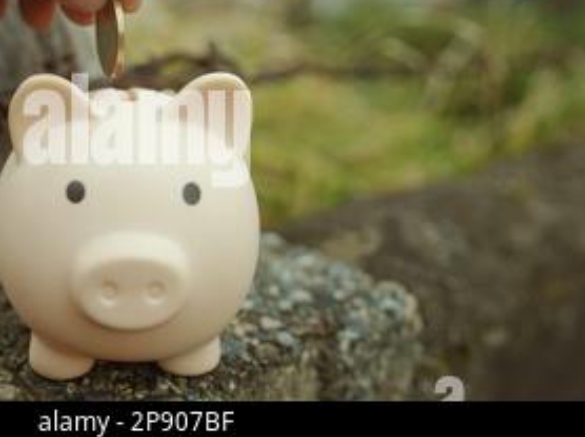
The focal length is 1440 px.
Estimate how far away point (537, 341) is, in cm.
61.0
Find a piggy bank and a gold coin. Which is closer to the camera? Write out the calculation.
Piggy bank: at (127, 221), depth: about 37.9 cm
Gold coin: at (110, 36), depth: about 43.4 cm
Depths: 37.9 < 43.4
Answer: piggy bank
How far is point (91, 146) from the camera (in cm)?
38.6
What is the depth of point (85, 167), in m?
0.38
